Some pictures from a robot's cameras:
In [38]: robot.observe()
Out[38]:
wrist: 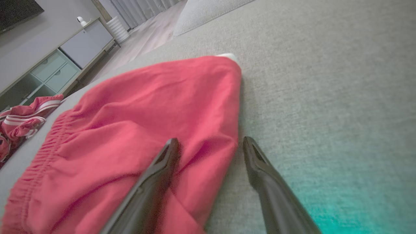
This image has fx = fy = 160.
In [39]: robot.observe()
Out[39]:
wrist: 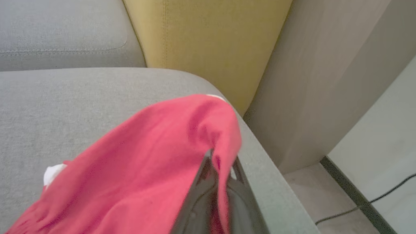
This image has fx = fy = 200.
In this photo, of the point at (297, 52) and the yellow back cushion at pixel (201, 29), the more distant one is the point at (297, 52).
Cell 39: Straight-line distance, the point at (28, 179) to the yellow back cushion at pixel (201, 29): fourteen inches.
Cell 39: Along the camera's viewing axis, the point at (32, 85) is ten inches out.
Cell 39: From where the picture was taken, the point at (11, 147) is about seven inches away.
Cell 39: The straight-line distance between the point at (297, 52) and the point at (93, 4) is twenty-two inches.
